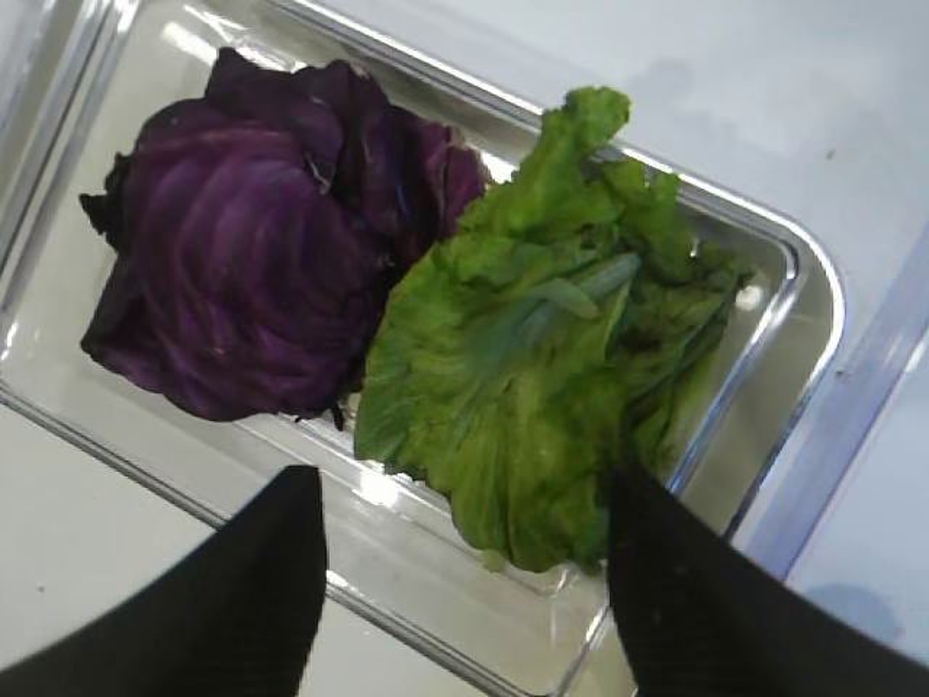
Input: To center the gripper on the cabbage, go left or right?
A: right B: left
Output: B: left
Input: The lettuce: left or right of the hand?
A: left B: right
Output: B: right
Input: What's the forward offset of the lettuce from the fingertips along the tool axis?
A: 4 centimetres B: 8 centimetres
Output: B: 8 centimetres
